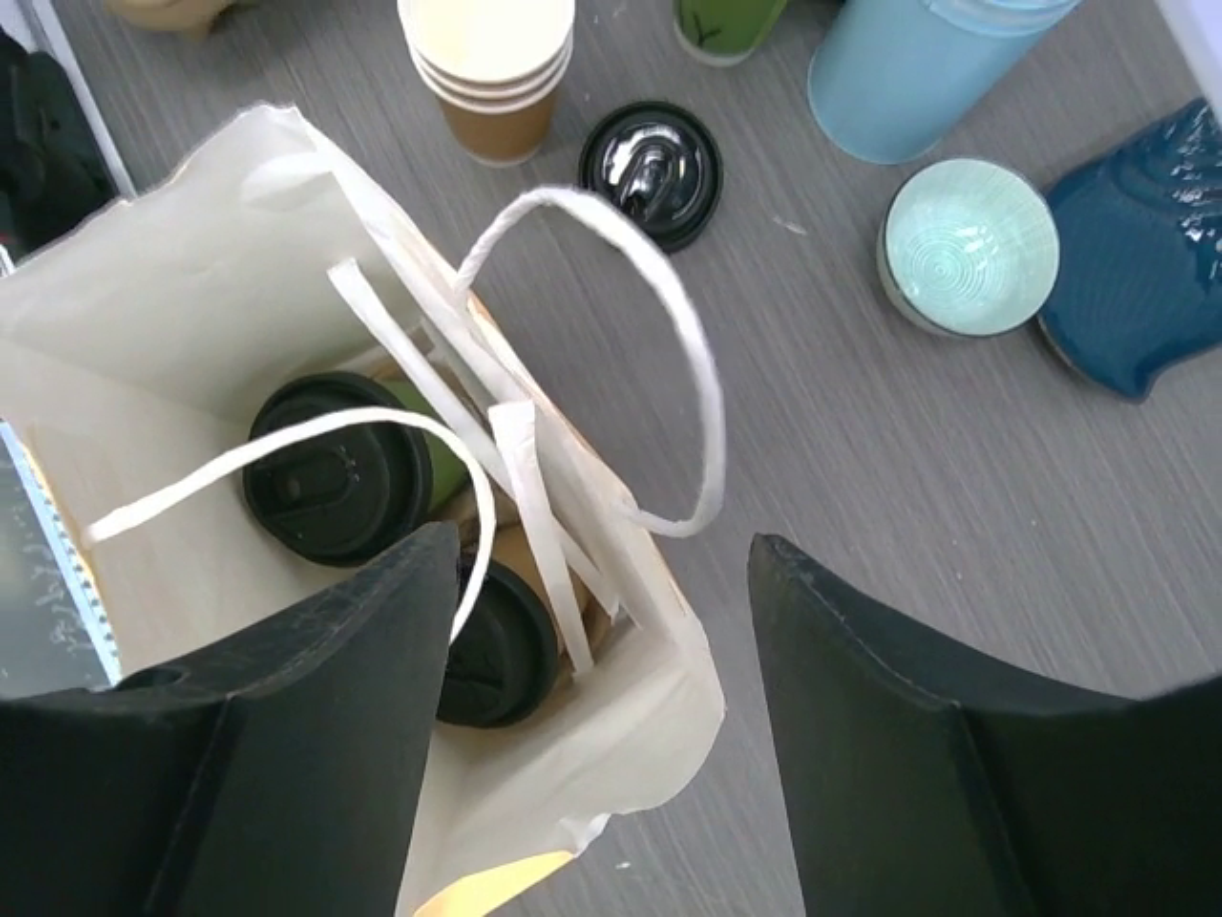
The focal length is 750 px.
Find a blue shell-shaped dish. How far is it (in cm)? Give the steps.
Position in the image: (1135, 304)
Edge pixels: (1130, 140), (1130, 398)
Size in the image = 398 - 140 = 258 px
True size: about 17.5 cm
Depth = focal length * true size / size in the image = 750 * 17.5 / 258 = 50.9 cm
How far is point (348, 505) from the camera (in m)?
0.328
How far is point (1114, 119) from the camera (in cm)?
52.5
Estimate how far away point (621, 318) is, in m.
0.483
